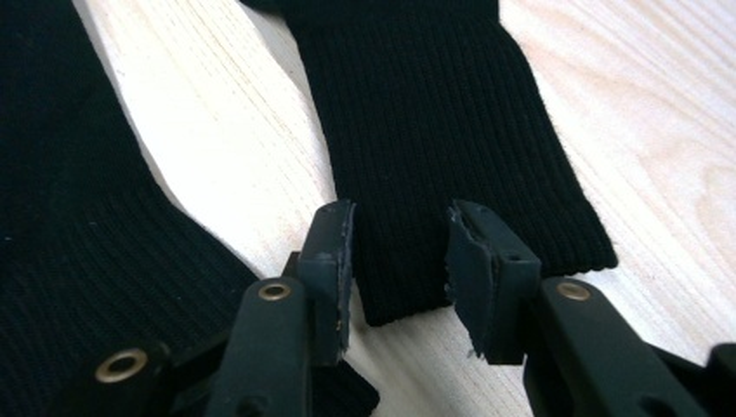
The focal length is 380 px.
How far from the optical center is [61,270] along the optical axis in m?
0.107

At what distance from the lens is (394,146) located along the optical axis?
0.108m

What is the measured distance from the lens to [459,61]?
12.4cm

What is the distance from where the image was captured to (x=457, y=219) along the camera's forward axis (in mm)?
86

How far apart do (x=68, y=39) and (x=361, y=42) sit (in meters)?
0.103

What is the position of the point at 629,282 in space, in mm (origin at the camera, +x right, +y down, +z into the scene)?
(81, 23, 116)

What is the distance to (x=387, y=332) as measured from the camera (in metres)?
0.108

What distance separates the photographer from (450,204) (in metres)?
0.101

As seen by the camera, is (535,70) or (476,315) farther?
(535,70)

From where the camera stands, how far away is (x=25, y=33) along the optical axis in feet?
0.432

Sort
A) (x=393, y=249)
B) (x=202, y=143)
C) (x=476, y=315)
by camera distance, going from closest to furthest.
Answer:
(x=476, y=315) < (x=393, y=249) < (x=202, y=143)

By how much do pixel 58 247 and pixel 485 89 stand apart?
0.446ft

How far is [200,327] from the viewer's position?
8.9 centimetres

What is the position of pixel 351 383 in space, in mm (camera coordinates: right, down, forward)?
(-4, 43, 93)

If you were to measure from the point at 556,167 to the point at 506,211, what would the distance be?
0.021 metres

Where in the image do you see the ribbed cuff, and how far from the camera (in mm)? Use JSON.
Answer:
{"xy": [452, 174], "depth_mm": 104}

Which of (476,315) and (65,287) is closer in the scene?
(476,315)

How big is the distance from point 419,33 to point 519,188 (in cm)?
6.7
